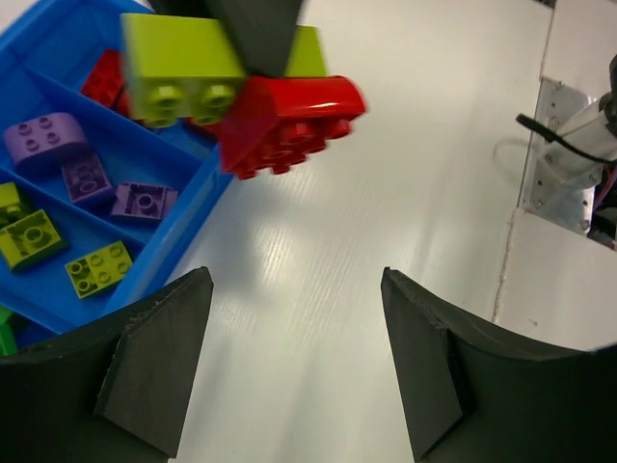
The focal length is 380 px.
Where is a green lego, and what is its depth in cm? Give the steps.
Position in the image: (101, 269)
Edges: (93, 253), (109, 288)
Apparent size = √((109 − 93)² + (288 − 253)²) = 38 px
True size ≈ 3.3 cm
Depth = focal length × true size ÷ apparent size = 380 × 3.3 ÷ 38 = 33.0 cm
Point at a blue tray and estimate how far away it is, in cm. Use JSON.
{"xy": [50, 50], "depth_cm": 32.9}
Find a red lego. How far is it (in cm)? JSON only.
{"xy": [281, 121], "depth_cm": 10.6}
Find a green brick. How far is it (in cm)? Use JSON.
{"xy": [183, 68], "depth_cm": 10.6}
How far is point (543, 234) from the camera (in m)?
0.421
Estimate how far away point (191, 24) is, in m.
0.110
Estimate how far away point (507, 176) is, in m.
0.442
